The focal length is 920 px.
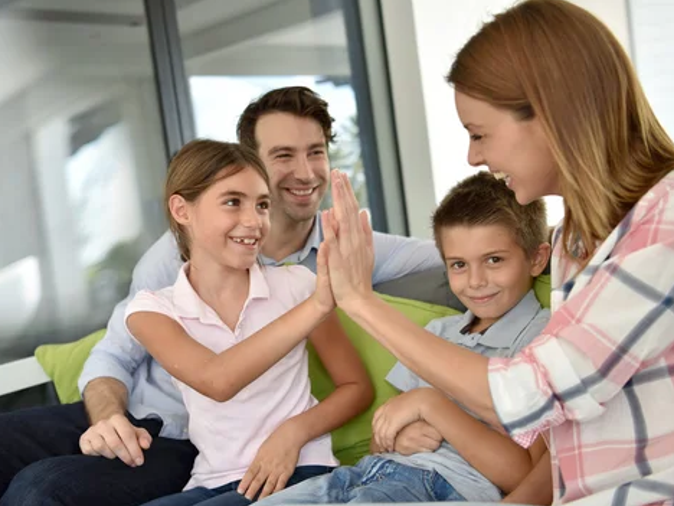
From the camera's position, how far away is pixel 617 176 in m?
1.19

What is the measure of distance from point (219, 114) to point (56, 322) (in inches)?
41.9

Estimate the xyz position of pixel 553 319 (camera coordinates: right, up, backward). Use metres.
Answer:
(0.27, -0.08, -1.15)

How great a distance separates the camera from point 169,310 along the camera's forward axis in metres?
1.80

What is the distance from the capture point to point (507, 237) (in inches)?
65.6

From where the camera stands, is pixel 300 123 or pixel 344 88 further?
pixel 344 88

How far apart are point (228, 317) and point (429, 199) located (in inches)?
96.6

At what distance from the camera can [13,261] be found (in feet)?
9.80

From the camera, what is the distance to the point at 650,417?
1.12 meters

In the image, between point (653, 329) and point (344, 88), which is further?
point (344, 88)

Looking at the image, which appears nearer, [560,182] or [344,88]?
[560,182]

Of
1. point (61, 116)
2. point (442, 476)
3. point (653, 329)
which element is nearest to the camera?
point (653, 329)

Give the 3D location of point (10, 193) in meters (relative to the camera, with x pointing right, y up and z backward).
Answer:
(-1.06, 0.19, -2.99)

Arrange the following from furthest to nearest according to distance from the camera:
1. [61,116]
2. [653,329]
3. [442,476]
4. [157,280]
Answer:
[61,116] > [157,280] > [442,476] > [653,329]

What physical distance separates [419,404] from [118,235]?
1.94 meters

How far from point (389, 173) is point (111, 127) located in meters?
1.42

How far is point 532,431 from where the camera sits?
115 centimetres

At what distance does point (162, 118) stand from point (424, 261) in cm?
157

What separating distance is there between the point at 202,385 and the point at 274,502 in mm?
280

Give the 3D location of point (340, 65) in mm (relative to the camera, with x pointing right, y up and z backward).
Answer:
(16, 839, -4138)

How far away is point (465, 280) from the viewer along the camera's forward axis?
67.0 inches

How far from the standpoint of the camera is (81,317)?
314 cm

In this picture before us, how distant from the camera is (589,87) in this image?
118cm
